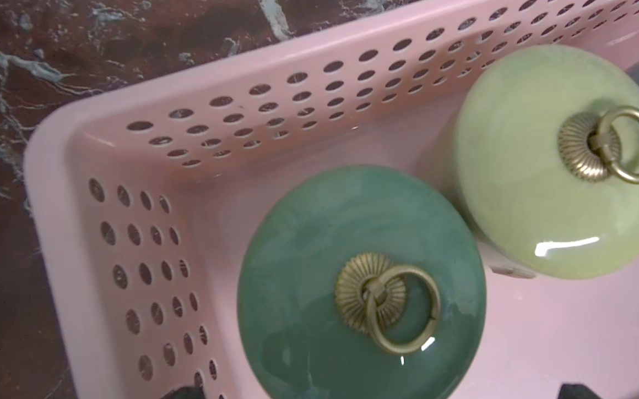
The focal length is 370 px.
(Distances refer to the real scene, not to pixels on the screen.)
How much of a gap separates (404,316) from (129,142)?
118mm

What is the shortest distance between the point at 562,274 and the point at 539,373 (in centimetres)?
10.9

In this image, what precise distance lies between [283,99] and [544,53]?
102 millimetres

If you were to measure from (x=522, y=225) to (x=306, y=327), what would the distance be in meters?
0.07

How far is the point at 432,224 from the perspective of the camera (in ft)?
0.38

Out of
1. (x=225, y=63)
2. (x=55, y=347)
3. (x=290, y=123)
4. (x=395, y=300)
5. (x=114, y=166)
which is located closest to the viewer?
(x=395, y=300)

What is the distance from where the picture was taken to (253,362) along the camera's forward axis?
0.12 meters

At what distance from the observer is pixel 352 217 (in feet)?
0.37

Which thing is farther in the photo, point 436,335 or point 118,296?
point 118,296

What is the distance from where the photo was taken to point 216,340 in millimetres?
193

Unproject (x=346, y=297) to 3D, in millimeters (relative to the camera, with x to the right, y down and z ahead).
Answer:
(9, 26, 107)

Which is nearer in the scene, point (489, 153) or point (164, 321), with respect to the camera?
point (489, 153)

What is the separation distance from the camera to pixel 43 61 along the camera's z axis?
0.23 m

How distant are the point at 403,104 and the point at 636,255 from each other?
12.9 cm

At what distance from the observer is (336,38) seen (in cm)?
13.3

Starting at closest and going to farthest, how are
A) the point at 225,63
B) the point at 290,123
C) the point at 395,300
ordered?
the point at 395,300 < the point at 225,63 < the point at 290,123

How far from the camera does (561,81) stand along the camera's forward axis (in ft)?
0.38

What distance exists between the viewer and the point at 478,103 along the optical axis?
0.397ft

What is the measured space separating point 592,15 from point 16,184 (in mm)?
314

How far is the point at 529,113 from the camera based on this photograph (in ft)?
0.37

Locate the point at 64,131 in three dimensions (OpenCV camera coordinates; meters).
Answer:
(-0.079, -0.020, 0.133)

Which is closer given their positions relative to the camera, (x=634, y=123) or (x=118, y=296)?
(x=634, y=123)

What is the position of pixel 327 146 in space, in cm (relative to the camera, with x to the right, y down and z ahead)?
(0.6, -2.7, 20.4)
